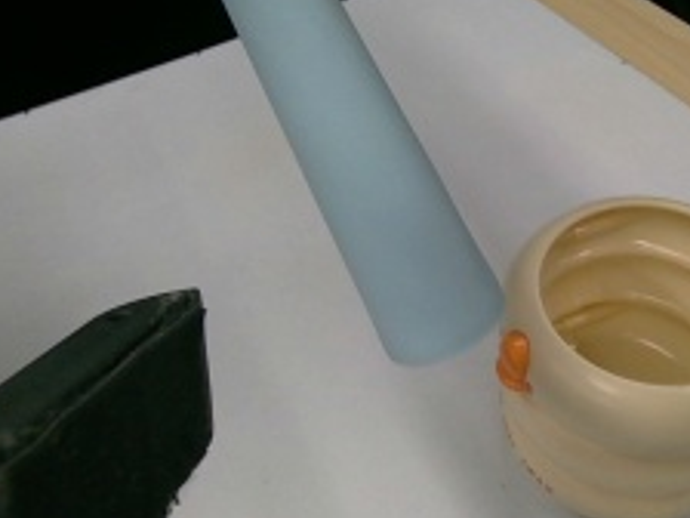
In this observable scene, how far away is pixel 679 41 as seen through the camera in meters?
0.482

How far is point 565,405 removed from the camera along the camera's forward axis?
20.3 centimetres

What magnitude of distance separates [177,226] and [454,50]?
23.2 centimetres

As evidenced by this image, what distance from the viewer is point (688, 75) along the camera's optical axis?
45.4 centimetres

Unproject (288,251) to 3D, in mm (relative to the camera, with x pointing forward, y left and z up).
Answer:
(389, 30, 4)

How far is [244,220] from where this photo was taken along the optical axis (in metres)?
0.411

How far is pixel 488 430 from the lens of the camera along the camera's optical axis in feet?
0.972

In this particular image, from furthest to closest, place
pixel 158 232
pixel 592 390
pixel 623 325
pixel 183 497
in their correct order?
pixel 158 232 > pixel 183 497 > pixel 623 325 > pixel 592 390

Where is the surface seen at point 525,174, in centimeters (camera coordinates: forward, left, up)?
(39.5, -10.9, 5.1)

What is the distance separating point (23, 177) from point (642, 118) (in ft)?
1.315

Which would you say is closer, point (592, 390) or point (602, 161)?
point (592, 390)

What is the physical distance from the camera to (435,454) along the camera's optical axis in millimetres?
294

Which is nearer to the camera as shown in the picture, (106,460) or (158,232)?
(106,460)

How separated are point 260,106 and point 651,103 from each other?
266mm

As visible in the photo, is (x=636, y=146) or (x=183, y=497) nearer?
(x=183, y=497)

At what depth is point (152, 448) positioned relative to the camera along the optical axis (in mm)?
79

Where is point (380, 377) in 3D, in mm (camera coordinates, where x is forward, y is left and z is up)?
(325, -18, -57)

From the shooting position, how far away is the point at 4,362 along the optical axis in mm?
375

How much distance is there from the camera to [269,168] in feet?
1.434

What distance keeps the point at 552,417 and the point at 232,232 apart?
9.58 inches

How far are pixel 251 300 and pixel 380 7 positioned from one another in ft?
0.954

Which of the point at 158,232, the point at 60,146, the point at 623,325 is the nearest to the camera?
the point at 623,325

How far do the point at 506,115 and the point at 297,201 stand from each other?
0.148 meters
